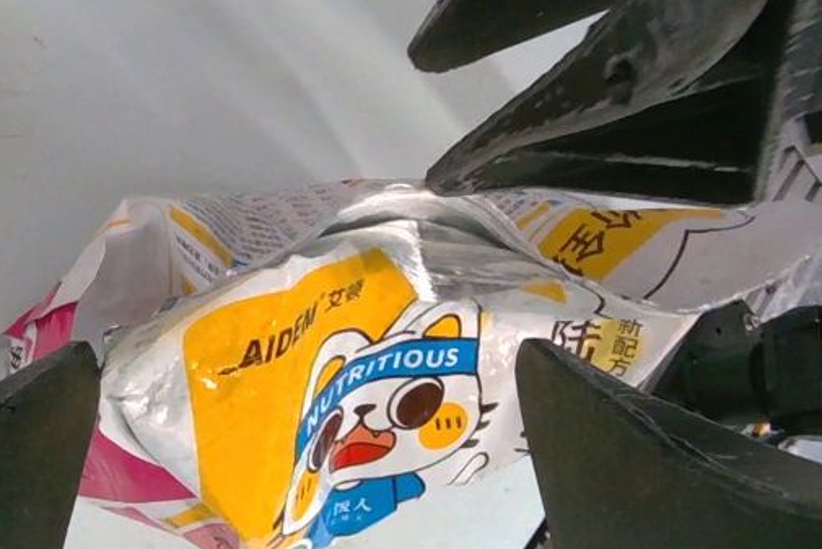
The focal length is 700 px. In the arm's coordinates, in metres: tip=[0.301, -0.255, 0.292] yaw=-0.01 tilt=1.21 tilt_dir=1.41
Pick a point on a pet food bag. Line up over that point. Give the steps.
Pet food bag: pixel (308, 320)
Spot straight below the gripper: (248, 379)
Offset right in the picture ≈ 0.016 m
Offset up in the picture ≈ 0.017 m
Picture right, in the arm's axes = (cos(yaw), sin(yaw)) = (cos(-0.01), sin(-0.01)) = (1.000, -0.010)
Picture up, in the arm's axes = (-sin(yaw), cos(yaw)) = (0.010, 1.000)
Move = offset right × picture right + offset up × picture up = 0.016 × (1.000, -0.010) + 0.017 × (0.010, 1.000) = (0.016, 0.017) m
New position = tip + move = (0.301, -0.255) + (0.016, 0.017) = (0.317, -0.238) m
Distance to move = √(0.016² + 0.017²) = 0.023 m
Lined up before the move (within 0.02 m)? 0.023 ≥ 0.02, so no
